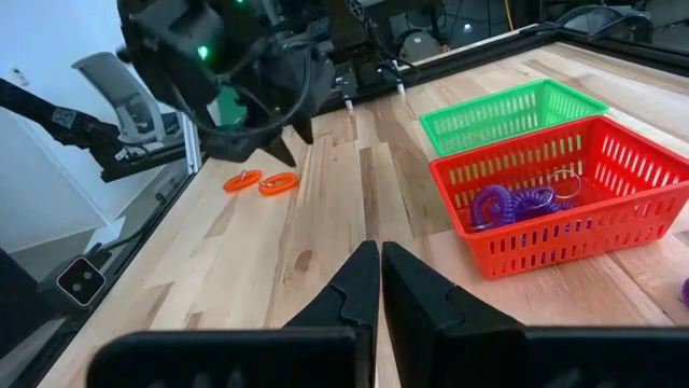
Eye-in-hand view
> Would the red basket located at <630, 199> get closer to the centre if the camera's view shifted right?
yes
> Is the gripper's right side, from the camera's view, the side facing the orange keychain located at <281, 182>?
no
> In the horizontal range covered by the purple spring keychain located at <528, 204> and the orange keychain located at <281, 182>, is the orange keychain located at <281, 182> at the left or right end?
left
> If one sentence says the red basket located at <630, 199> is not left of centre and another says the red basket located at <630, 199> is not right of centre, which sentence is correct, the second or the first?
the first
